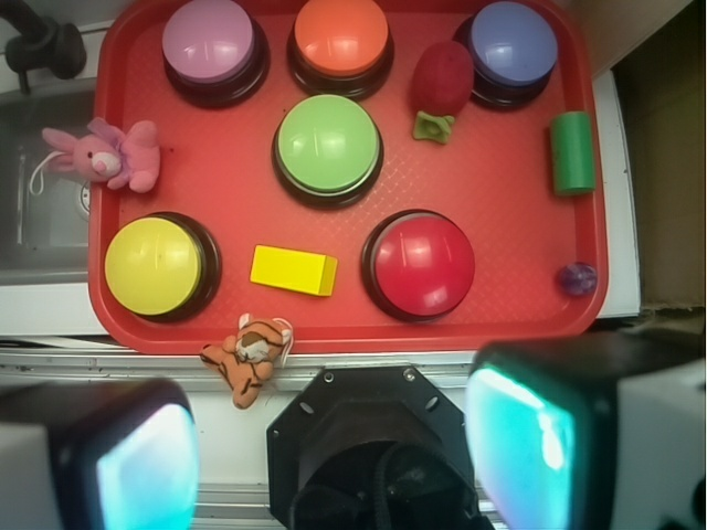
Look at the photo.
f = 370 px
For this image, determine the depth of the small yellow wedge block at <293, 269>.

10.6 in.

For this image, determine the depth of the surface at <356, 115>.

10.2 in.

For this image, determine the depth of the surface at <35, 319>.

11.2 in.

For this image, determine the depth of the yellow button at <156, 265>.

9.8 in.

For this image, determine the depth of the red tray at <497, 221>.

11.4 in.

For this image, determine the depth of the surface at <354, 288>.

11.2 in.

